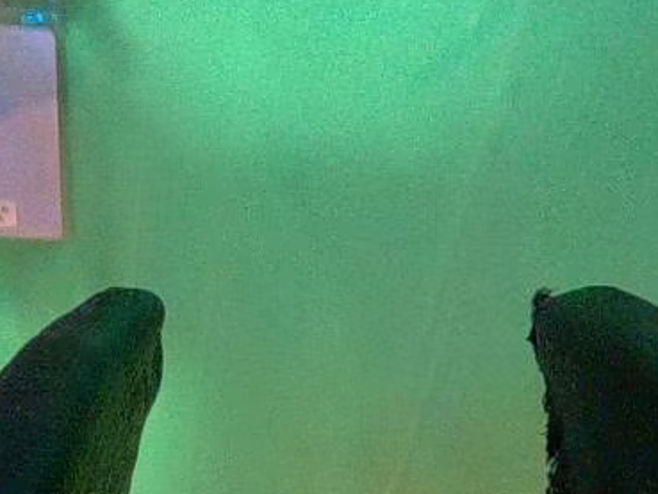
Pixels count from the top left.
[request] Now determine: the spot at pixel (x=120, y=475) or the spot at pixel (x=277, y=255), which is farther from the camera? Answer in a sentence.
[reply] The spot at pixel (x=277, y=255) is further.
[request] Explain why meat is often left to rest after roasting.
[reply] Resting helps the meat keep its juices when it is cut.
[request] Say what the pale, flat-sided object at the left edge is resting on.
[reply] It is resting on a green surface.
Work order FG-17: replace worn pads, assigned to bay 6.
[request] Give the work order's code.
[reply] FG-17
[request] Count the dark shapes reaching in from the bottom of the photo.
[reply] There are two dark shapes.
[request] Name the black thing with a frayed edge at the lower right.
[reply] It is a finger of the gripper.
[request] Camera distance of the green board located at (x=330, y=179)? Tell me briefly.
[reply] Looks like 181 mm.
